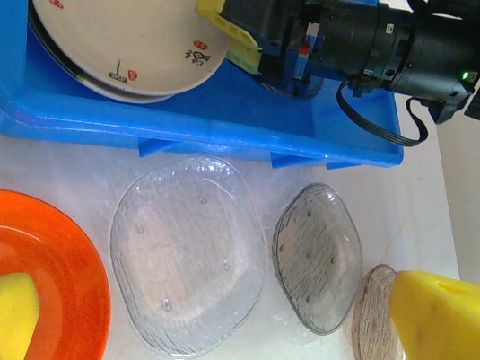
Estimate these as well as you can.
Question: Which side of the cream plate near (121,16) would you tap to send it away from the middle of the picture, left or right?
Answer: right

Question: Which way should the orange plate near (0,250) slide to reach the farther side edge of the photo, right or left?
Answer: right

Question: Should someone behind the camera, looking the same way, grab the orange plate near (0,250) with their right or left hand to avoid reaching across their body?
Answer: left

